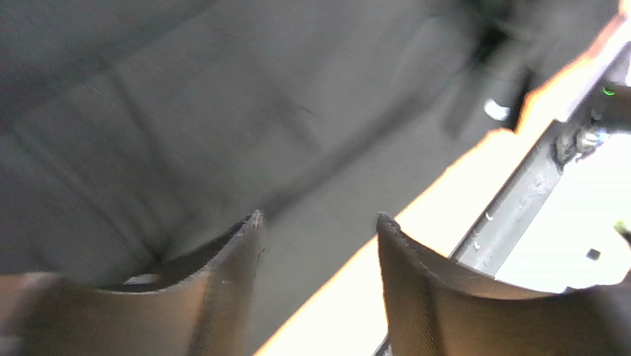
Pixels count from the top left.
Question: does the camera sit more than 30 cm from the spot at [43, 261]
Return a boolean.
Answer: false

